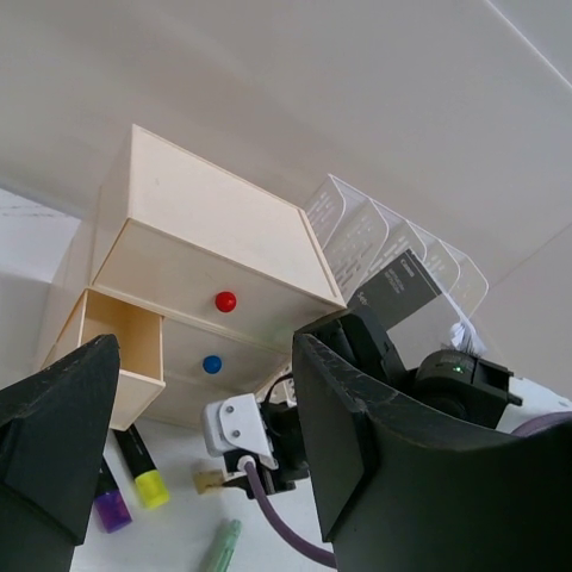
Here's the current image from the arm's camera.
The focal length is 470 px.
Query: If the wrist turned the camera away from the yellow highlighter at pixel (x=154, y=495), would it be turning right or left?
Result: right
Query: In the picture, if the purple highlighter at pixel (x=110, y=503) slid a little to the left, would the sideways gap between the purple highlighter at pixel (x=110, y=503) and the blue knob at pixel (x=212, y=362) widen?
Result: yes
Query: Loading items starting from the right side of the image, is the red knob at pixel (x=225, y=300) loaded before or after the purple highlighter at pixel (x=110, y=503)?
Result: before
Query: Which is nearer to bumping into the bottom border of the picture: the purple highlighter at pixel (x=110, y=503) or the red knob at pixel (x=225, y=300)?
Result: the purple highlighter
